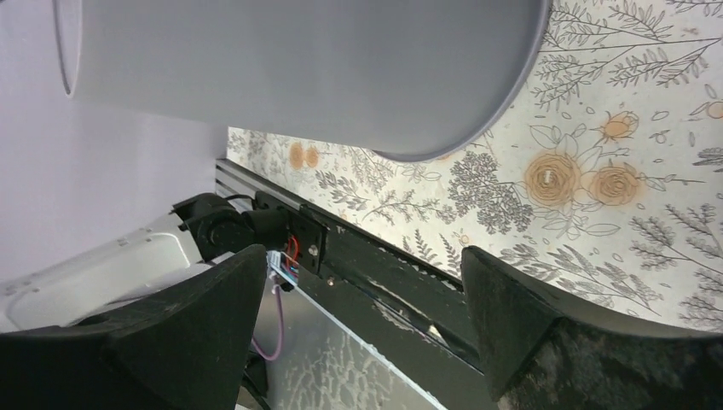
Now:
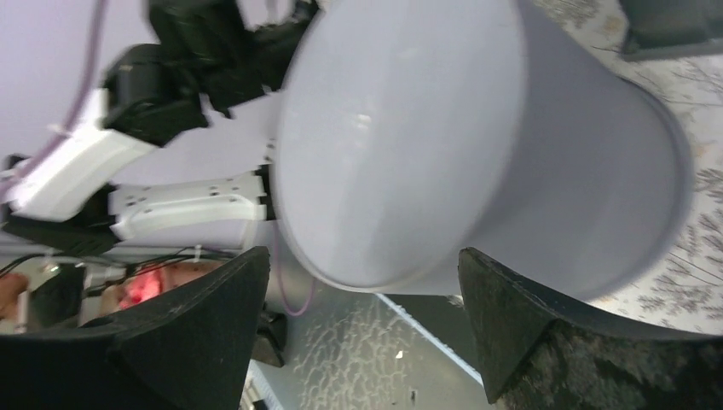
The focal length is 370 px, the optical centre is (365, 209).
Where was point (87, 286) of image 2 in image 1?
hidden
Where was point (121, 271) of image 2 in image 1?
hidden
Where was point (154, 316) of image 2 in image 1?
on the gripper
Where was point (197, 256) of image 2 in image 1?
hidden
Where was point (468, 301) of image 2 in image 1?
on the gripper
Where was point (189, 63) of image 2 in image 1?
moved
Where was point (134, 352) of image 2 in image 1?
on the gripper
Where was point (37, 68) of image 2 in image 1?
out of view
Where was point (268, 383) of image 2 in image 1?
out of view
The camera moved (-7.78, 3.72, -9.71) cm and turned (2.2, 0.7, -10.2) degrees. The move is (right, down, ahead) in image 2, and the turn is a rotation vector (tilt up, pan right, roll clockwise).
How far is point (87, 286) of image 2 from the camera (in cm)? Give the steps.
In image 1: hidden, so can't triangulate
Depth by eye ≈ 73.6 cm
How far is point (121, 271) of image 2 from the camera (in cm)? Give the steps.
In image 1: hidden, so can't triangulate
Depth by eye ≈ 75.6 cm
